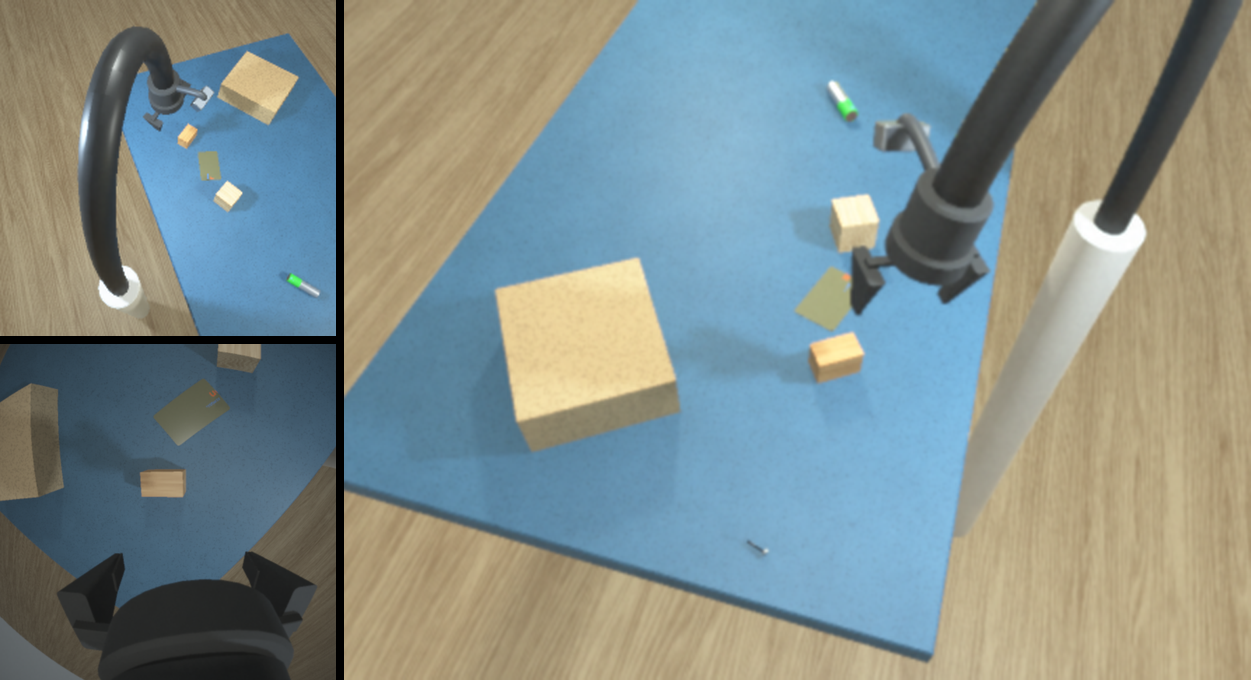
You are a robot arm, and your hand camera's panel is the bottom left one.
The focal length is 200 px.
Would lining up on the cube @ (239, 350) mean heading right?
Yep
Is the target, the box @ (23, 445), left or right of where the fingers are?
Left
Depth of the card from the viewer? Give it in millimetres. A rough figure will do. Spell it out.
Two hundred twelve millimetres
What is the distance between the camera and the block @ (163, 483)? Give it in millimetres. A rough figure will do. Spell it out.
Two hundred twenty-six millimetres
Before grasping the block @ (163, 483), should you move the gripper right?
Nope
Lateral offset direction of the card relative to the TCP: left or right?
Right
